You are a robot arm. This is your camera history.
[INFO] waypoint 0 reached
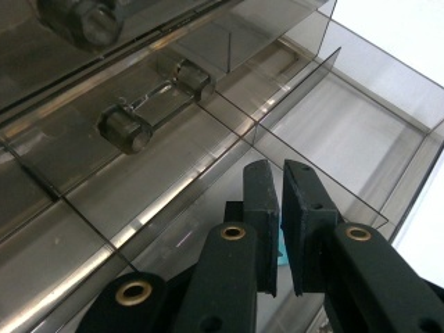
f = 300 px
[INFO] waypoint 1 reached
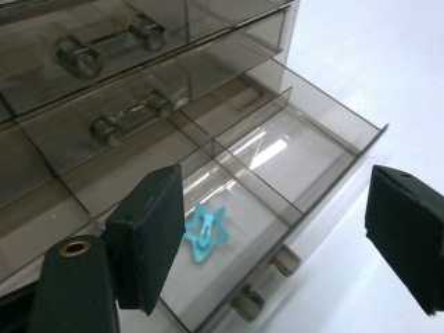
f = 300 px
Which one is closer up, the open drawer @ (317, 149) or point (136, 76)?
point (136, 76)
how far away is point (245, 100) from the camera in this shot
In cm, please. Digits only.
21.6
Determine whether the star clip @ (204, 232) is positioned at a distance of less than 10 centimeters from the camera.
nope
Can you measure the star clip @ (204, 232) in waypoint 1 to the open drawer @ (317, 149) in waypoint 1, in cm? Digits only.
9.3
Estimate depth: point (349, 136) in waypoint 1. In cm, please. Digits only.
19.2
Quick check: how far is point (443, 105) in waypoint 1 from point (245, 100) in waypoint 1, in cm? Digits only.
16.2
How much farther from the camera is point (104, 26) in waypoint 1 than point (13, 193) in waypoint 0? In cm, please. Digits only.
2.9
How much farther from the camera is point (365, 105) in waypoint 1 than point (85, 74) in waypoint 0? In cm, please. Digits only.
15.4
